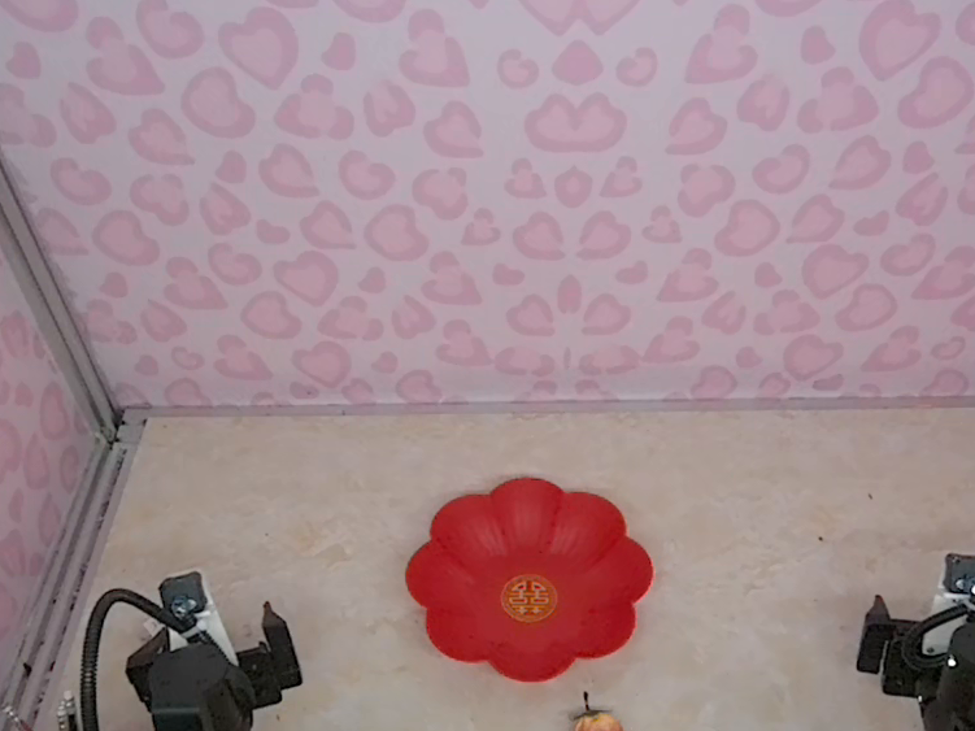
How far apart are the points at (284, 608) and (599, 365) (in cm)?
48.8
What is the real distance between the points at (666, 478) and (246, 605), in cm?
50.5
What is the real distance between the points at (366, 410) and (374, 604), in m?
0.31
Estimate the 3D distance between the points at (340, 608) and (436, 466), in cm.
22.5
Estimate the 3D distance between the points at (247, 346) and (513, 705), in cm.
55.9
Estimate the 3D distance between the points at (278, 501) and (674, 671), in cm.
50.2
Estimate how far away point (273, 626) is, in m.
0.85
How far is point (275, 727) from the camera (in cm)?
96.2
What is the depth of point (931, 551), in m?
1.10
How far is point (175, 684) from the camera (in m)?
0.71
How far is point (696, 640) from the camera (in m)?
1.02
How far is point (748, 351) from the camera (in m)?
1.21
